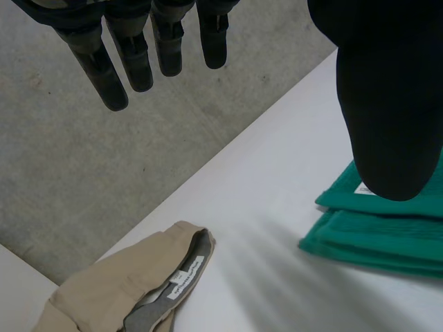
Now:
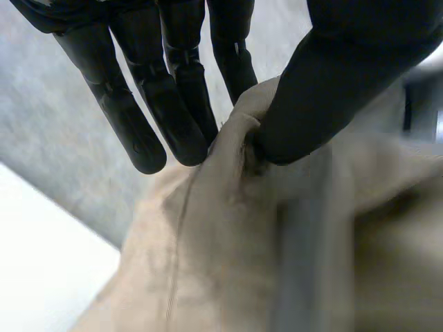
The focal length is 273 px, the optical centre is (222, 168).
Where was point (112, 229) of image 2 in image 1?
[55, 269]
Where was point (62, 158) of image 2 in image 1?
[19, 217]
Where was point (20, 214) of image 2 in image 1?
out of view
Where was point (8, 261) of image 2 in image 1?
out of view
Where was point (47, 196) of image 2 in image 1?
[4, 245]
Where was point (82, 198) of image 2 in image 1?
[32, 246]
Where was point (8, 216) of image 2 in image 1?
out of view
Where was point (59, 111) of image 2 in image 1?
[19, 183]
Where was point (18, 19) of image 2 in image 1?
out of view
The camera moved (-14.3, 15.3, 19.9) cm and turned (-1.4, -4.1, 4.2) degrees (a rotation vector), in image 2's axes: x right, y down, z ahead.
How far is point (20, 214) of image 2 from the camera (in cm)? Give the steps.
Same point in image 1: out of view, so can't triangulate
Depth by eye: about 41.2 cm
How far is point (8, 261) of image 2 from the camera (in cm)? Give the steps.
Same point in image 1: out of view, so can't triangulate
Depth by eye: about 36.1 cm
